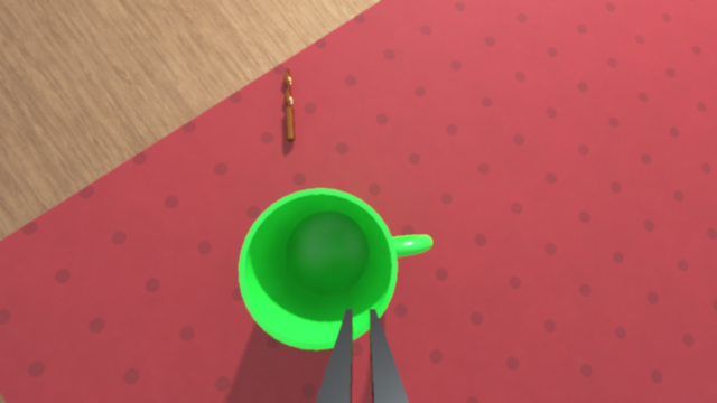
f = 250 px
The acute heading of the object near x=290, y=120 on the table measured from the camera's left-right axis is 86°.
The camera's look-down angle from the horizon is 81°.
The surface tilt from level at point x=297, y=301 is 90°.
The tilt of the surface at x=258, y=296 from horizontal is 90°.
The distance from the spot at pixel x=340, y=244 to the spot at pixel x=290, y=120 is 0.132 meters.
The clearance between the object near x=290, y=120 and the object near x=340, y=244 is 0.074 meters.
